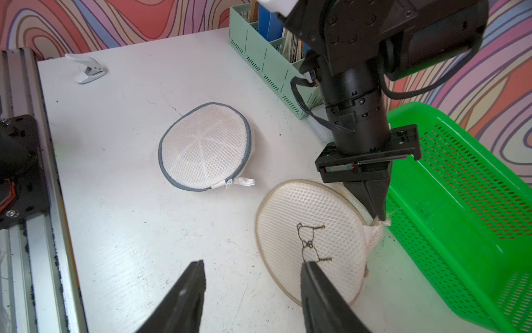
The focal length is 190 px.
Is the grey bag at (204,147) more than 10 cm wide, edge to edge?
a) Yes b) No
a

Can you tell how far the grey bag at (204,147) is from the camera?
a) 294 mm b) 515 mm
a

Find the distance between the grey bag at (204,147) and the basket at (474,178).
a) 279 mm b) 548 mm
b

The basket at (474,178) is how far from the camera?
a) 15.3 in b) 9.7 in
a

